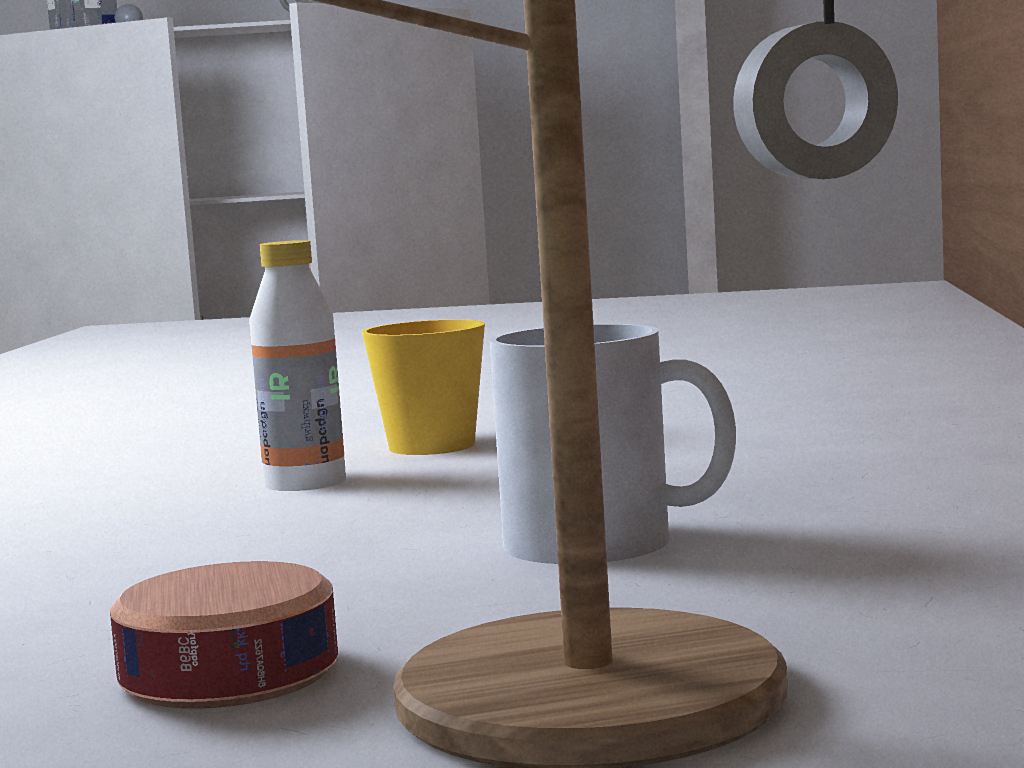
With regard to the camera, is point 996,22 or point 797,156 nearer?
point 797,156

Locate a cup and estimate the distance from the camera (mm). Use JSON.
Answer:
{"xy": [427, 383], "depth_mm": 1058}

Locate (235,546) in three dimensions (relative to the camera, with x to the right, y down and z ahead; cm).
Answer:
(-14.2, 8.4, 85.6)

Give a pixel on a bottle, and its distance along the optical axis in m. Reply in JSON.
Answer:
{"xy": [295, 374], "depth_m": 0.975}

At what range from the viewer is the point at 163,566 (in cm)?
82.3

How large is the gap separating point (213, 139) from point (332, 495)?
181.6cm

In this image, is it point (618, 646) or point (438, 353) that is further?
point (438, 353)

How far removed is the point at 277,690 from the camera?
2.003 feet

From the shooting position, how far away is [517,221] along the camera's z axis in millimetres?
3417

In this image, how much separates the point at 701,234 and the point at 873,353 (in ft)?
5.612

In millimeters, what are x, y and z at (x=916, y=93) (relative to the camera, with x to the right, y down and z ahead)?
(834, -599, 3424)

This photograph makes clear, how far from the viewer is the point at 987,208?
1.646 m

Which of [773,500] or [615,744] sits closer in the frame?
[615,744]

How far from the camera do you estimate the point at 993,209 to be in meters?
1.613

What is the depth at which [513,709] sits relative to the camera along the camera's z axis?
545 mm

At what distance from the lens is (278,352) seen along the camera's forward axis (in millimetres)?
973

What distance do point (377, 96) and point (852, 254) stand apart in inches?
56.57

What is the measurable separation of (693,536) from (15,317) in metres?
1.905

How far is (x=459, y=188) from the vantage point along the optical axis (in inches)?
98.69
